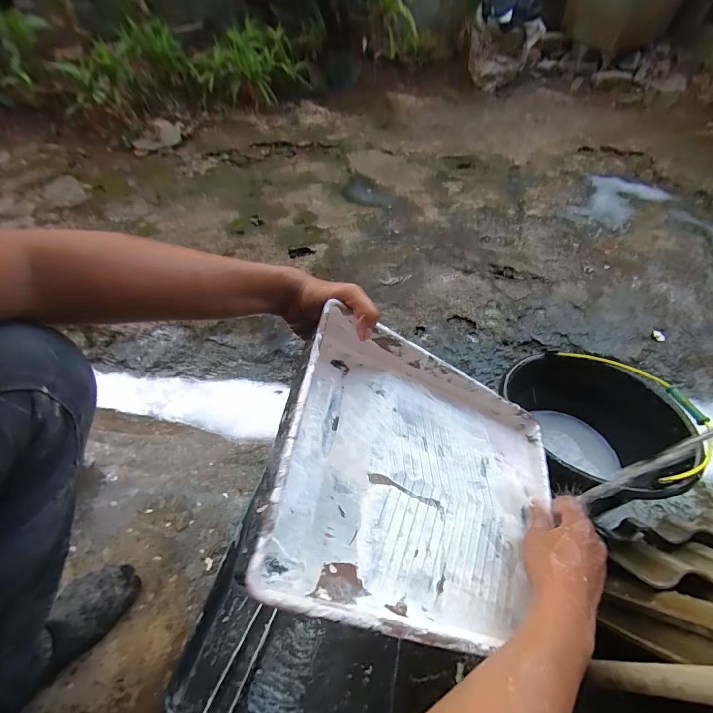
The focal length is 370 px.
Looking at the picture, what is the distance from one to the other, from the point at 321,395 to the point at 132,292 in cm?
22.4

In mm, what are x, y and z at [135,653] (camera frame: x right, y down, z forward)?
(-307, 413, 514)

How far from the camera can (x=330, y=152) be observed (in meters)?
1.765

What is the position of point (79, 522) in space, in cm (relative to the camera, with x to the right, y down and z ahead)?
(-49.2, 29.5, 65.7)

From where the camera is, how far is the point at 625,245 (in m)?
1.200

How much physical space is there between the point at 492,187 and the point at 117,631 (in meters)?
1.711

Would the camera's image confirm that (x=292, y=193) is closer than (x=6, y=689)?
No

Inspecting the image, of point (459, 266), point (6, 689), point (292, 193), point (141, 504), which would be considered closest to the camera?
point (6, 689)

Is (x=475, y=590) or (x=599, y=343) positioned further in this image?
(x=599, y=343)

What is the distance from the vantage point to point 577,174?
1587 mm

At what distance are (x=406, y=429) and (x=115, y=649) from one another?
0.517 m

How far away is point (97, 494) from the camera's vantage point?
0.696 meters

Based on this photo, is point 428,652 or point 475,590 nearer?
point 475,590

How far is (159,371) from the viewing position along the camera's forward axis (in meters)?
0.926

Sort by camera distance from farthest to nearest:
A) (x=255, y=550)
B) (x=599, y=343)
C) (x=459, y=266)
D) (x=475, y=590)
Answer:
(x=459, y=266) → (x=599, y=343) → (x=475, y=590) → (x=255, y=550)

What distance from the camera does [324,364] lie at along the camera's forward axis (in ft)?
1.485

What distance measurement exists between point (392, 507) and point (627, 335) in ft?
2.891

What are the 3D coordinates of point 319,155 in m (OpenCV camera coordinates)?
(-0.177, -0.960, 1.760)

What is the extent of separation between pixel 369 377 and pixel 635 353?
32.15 inches

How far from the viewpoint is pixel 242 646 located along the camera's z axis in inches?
18.85

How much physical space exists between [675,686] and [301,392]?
14.76 inches

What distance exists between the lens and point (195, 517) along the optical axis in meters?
0.659

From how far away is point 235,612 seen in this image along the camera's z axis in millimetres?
504
